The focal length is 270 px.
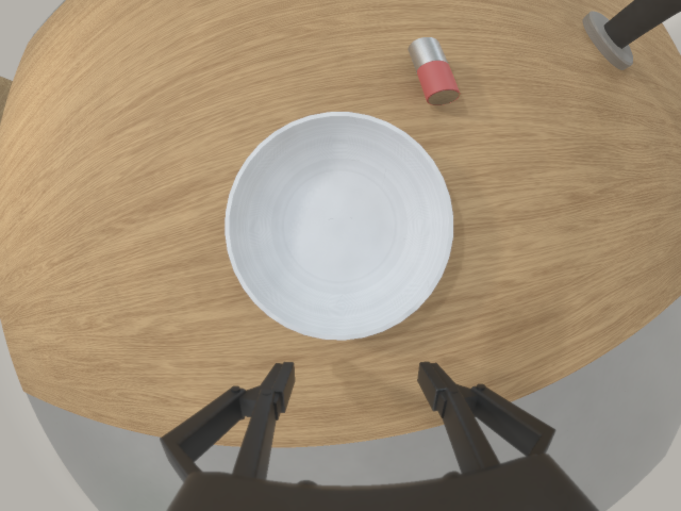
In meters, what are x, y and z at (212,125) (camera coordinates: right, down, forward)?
(-0.103, -0.105, 0.184)

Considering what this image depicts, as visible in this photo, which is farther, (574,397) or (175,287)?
(574,397)

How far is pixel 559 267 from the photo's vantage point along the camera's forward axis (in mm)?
178

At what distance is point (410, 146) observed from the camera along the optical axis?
152mm

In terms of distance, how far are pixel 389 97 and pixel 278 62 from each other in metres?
0.10

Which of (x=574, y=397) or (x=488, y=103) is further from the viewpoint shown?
(x=574, y=397)

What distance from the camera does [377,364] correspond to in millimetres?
189

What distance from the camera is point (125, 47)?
0.18 metres

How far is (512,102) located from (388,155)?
131mm

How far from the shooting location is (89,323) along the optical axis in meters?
0.20

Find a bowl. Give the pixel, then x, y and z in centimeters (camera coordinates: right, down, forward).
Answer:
(338, 226), at (-0.1, -2.0, 18.1)

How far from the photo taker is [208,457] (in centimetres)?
121.4

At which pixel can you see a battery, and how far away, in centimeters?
[433,71], 15.1 centimeters

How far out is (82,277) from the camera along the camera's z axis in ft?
0.66

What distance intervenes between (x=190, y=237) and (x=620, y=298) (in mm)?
420

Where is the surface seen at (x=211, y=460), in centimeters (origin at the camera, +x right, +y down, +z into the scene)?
(-80.6, 127.8, 121.5)

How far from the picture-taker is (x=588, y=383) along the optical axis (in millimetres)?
1076

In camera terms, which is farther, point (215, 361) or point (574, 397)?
point (574, 397)

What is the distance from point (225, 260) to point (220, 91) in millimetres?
142
